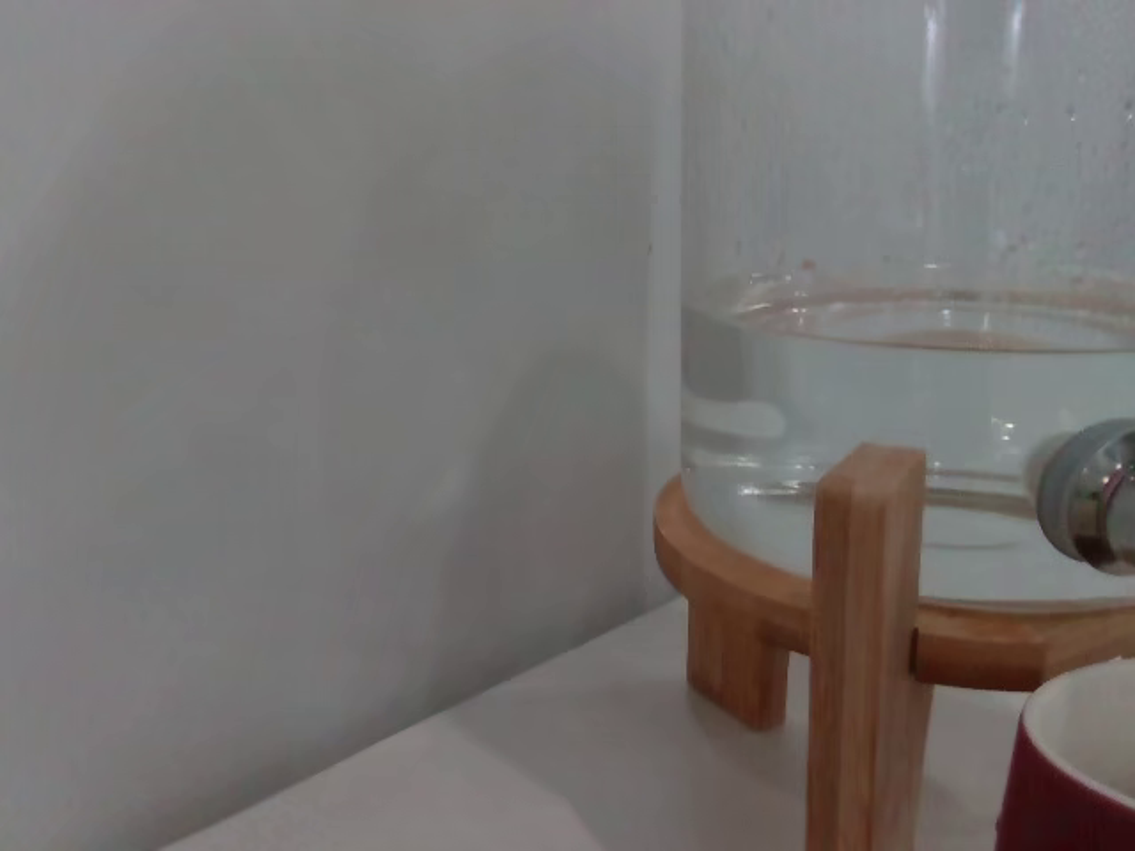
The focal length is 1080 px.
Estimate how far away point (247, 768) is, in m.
0.35
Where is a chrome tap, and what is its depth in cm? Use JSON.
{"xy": [1100, 499], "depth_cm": 22.0}
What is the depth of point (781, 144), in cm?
26.8
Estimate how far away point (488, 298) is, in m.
0.38
